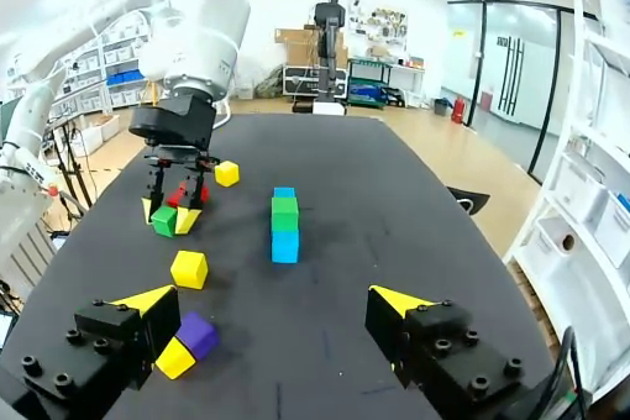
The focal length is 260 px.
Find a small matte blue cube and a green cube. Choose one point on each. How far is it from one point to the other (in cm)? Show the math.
Small matte blue cube: at (283, 241), depth: about 29.5 cm
Green cube: at (163, 219), depth: about 32.2 cm
Gap in the image plane: about 16.0 cm
Depth gap = 32.2 - 29.5 = 2.7 cm
Straight-line distance = sqrt(gap in the image plane^2 + depth gap^2) = sqrt(16.0^2 + 2.7^2) = 16.2 cm
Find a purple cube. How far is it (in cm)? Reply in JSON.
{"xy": [195, 334], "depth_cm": 19.3}
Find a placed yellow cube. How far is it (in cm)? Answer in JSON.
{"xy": [173, 361], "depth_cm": 17.1}
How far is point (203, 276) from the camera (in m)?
0.28
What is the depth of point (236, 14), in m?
0.33
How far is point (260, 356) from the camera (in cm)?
20.8
